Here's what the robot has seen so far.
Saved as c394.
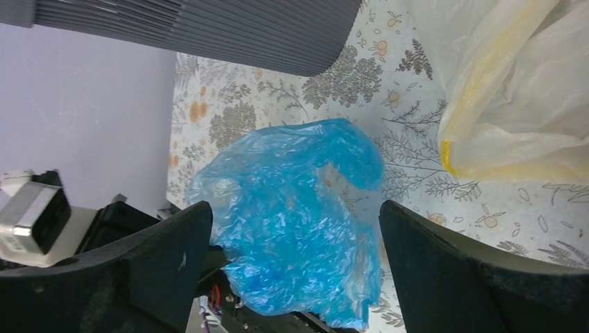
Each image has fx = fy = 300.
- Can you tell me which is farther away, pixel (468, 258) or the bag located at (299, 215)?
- the bag located at (299, 215)
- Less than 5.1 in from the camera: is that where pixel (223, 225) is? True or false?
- false
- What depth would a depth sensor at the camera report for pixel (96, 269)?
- 2.6 in
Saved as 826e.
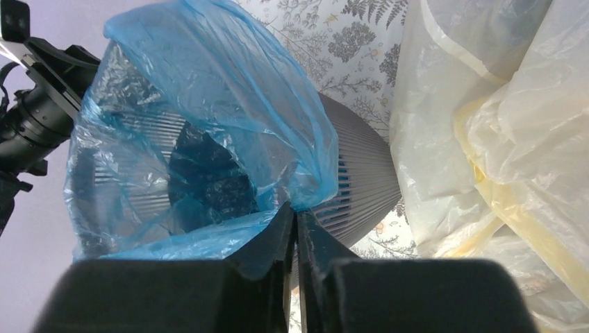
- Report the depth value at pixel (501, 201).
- 11.3 in
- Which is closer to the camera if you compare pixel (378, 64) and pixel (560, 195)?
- pixel (560, 195)
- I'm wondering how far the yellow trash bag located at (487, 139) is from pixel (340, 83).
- 9.5 in
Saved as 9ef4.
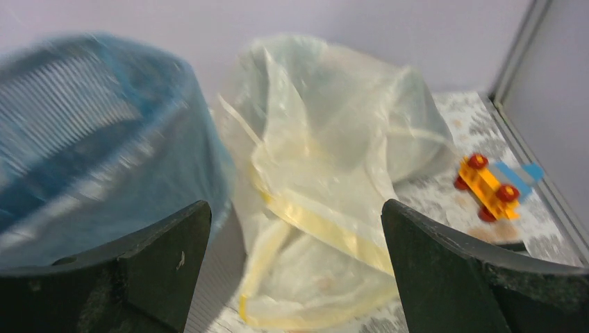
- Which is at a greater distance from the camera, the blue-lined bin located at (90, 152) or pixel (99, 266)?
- the blue-lined bin located at (90, 152)
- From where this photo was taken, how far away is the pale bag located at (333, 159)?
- 17.9 in
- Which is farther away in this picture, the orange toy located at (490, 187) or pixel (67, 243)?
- the orange toy located at (490, 187)
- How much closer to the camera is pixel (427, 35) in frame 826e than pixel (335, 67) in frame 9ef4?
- 7.0 in
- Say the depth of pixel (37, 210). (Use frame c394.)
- 8.2 in
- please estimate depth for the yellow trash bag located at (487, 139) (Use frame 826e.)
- 10.5 in
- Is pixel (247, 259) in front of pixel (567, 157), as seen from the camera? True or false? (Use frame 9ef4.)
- true
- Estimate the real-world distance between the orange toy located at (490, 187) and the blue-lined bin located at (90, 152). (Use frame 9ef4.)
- 22.1 in
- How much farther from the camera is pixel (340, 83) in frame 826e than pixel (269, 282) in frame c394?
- 7.6 in
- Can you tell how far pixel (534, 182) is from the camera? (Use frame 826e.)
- 10.3 in
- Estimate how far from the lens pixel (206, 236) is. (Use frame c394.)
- 5.5 in
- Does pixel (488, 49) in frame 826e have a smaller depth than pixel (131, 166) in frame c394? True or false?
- true
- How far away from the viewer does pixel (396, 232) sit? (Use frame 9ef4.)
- 5.1 in
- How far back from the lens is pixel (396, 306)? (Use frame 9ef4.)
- 15.1 in
